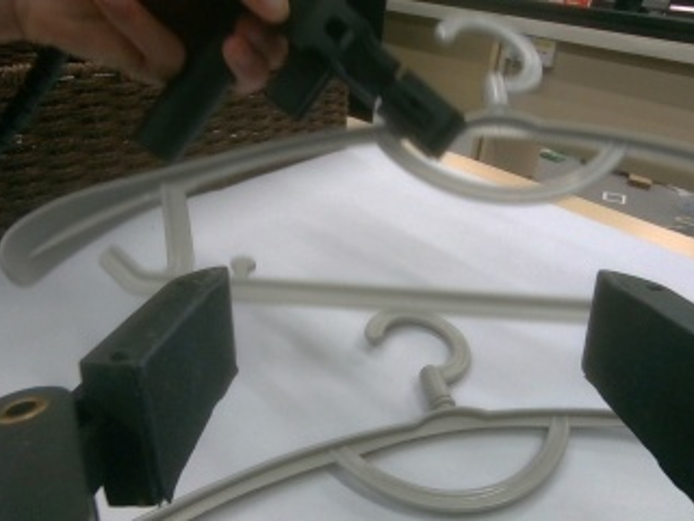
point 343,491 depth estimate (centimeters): 21.0
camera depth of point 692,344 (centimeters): 7.2
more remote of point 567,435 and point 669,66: point 669,66
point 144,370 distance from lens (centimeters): 6.8
